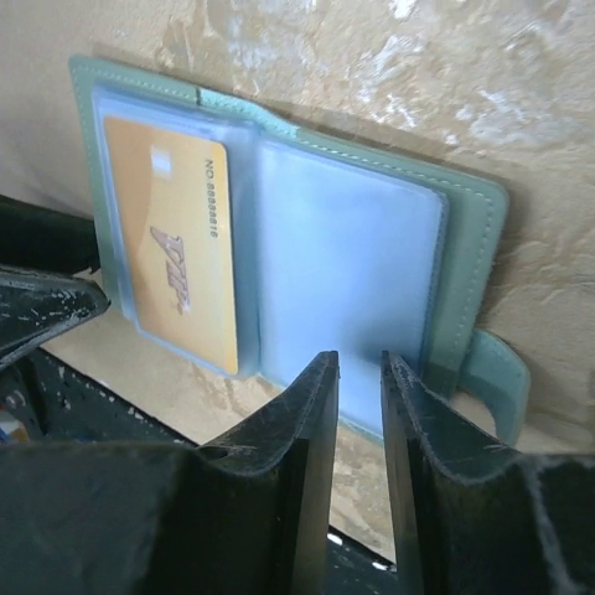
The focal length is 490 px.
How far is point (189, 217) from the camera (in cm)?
15.9
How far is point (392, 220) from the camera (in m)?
0.127
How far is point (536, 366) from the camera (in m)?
0.131
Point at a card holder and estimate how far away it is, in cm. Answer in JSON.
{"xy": [358, 251], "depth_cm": 13.6}
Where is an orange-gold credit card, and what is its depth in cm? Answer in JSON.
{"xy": [169, 174], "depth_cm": 15.6}
